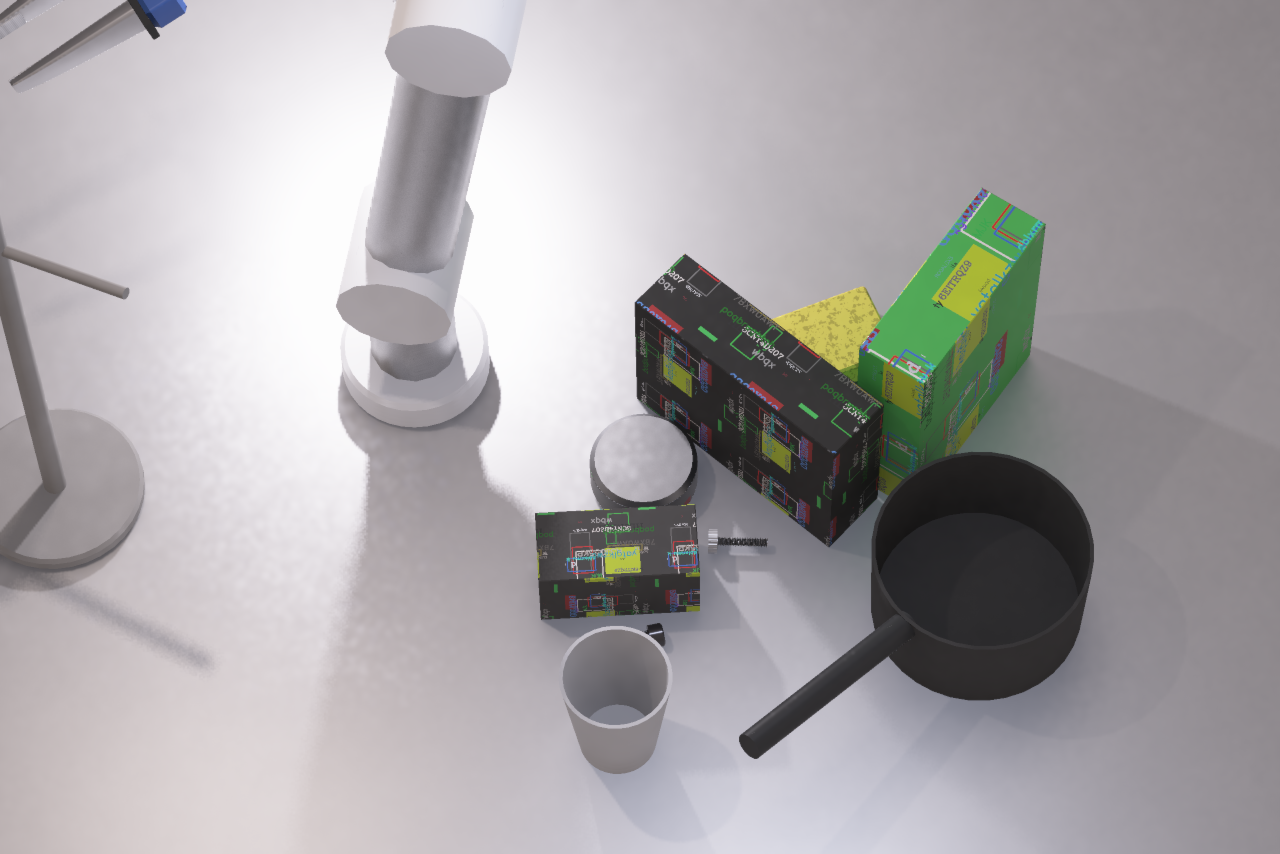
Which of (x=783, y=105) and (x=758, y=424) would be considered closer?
(x=758, y=424)

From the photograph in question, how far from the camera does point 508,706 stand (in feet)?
12.165

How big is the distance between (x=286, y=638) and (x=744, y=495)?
37.8 cm

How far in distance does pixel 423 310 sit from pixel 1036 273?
0.478 metres

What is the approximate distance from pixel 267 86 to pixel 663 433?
0.480 metres

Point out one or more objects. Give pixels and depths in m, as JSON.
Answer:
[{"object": "pot", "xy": [963, 587], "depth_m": 3.748}]

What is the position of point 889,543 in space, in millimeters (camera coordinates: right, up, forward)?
(195, -91, 3745)

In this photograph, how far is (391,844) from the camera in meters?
3.653

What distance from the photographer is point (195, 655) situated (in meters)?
3.732

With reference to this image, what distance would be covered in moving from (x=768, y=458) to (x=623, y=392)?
16.6cm

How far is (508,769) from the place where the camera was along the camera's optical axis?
3682 mm

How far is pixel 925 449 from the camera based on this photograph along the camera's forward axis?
12.184 ft

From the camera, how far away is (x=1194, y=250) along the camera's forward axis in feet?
12.784

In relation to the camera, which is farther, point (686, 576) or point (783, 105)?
point (783, 105)

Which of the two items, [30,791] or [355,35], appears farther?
[355,35]

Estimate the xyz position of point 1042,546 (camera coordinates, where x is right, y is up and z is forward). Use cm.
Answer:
(31.5, -9.4, 376.4)

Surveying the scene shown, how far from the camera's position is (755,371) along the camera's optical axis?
3670 mm

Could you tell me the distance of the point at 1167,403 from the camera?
3.829 m
